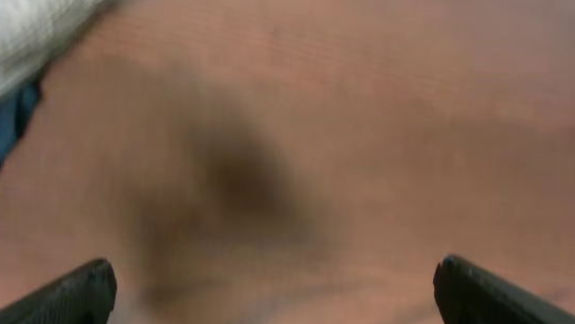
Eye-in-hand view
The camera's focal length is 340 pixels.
- farther of the spot at pixel (85, 243) and the spot at pixel (474, 221): The spot at pixel (474, 221)
- the spot at pixel (135, 250) observed depth: 23.8 cm
- more distant: the spot at pixel (1, 302) or the spot at pixel (442, 155): The spot at pixel (442, 155)
- farthest of the spot at pixel (347, 40) and the spot at pixel (298, 288): The spot at pixel (347, 40)
- the spot at pixel (135, 250) distance from the spot at pixel (474, 221): 29.1 cm
